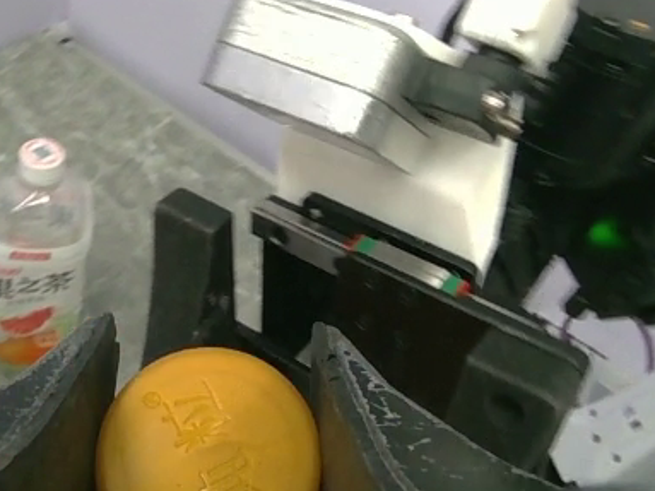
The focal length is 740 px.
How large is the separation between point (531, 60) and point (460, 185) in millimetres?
37

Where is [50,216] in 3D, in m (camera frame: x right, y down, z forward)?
(-0.195, -0.021, 0.503)

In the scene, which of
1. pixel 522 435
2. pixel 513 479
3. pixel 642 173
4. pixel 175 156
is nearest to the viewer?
pixel 513 479

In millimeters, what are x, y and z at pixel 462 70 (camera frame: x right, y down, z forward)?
(25, -33, 145)

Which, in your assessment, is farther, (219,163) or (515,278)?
(219,163)

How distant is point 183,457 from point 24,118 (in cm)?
79.0

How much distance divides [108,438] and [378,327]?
92mm

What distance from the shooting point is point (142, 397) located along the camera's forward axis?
12.4 centimetres

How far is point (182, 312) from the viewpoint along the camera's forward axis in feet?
0.653

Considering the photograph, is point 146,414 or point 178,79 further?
point 178,79

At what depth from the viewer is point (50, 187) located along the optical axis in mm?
494

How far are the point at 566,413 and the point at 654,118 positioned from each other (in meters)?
0.102

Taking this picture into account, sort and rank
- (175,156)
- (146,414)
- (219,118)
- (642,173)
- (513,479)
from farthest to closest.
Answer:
1. (219,118)
2. (175,156)
3. (642,173)
4. (146,414)
5. (513,479)

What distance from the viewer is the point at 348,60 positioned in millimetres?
143

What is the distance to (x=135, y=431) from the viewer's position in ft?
0.394

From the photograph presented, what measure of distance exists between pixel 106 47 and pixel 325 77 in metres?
0.900

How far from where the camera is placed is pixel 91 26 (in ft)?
3.133

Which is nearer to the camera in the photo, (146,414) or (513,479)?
(513,479)

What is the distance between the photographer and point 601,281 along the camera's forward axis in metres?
0.279

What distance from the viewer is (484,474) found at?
78mm

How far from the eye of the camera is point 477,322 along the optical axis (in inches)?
6.73

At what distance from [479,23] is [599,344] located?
0.802m

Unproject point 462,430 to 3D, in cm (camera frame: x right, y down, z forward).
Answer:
(2.9, 4.1, 16.7)
